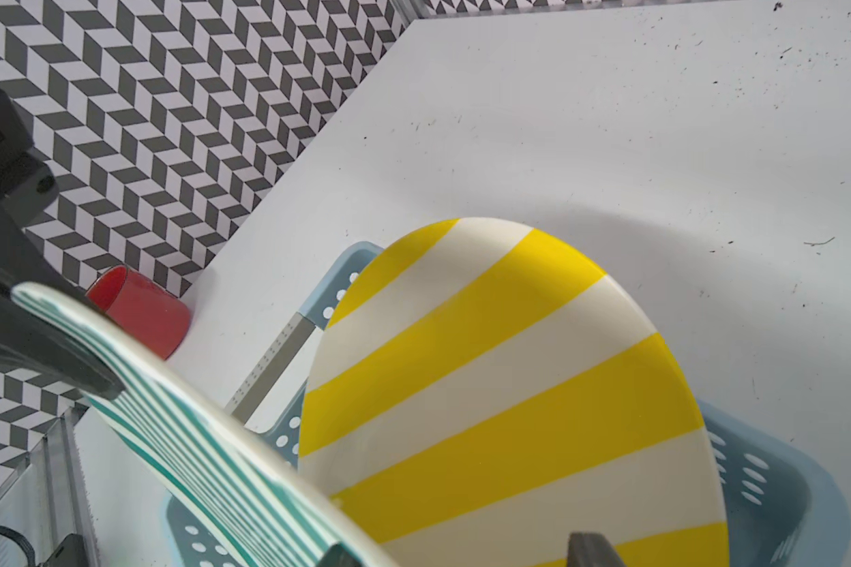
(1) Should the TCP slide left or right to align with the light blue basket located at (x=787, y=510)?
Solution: For the light blue basket located at (x=787, y=510), it's right.
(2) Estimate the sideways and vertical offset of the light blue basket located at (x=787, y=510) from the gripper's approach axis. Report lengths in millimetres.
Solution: The sideways and vertical offset from the gripper's axis to the light blue basket located at (x=787, y=510) is 159 millimetres to the right and 83 millimetres down.
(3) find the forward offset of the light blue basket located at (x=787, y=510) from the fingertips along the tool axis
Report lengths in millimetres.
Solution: Roughly 74 millimetres.
